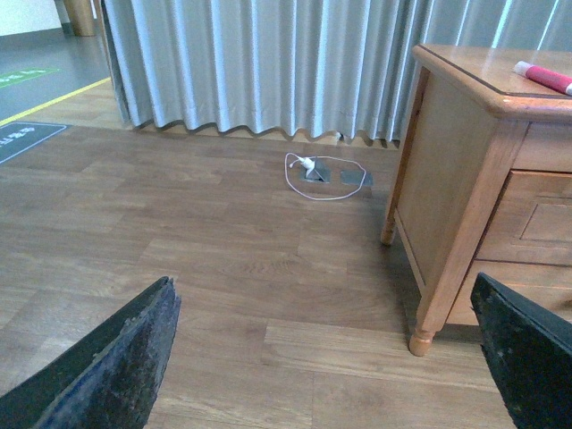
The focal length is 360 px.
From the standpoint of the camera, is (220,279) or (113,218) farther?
(113,218)

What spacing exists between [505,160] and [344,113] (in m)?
1.14

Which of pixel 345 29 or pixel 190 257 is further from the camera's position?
pixel 345 29

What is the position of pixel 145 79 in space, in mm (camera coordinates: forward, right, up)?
(1492, -590, 592)

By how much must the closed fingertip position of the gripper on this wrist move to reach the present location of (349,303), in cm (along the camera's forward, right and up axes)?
(73.4, 13.9, -17.8)

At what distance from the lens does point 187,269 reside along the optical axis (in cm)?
90.7

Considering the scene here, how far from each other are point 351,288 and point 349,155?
30.84 inches

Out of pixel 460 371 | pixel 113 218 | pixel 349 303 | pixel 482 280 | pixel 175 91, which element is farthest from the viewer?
pixel 175 91

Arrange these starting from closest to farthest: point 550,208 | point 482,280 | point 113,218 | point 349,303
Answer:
1. point 482,280
2. point 550,208
3. point 349,303
4. point 113,218

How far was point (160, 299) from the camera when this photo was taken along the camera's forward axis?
0.282 ft

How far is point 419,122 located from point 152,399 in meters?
0.79

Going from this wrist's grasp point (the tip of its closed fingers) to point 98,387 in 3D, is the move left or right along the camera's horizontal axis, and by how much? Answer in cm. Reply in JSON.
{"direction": "left", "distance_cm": 4.4}

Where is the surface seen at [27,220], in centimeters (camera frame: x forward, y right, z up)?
(103.4, -75.6, -0.2)

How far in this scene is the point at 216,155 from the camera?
143.8 cm

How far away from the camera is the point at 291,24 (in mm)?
1319

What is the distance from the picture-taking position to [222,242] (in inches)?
39.25

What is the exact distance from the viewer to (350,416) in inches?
24.12

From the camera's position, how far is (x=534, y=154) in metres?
0.45

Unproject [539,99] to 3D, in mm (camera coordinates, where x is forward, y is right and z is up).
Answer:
(404, 291, 137)

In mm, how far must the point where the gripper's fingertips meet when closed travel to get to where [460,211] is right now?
480

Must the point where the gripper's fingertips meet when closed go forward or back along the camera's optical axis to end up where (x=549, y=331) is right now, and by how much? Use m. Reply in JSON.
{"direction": "back", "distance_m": 0.029}

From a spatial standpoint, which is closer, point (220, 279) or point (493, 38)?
point (220, 279)

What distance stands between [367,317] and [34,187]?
3.719ft

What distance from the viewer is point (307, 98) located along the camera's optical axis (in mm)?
1499

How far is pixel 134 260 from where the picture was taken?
3.037 feet

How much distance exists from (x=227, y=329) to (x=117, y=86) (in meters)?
1.25

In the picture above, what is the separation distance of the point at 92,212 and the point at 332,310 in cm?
77.8
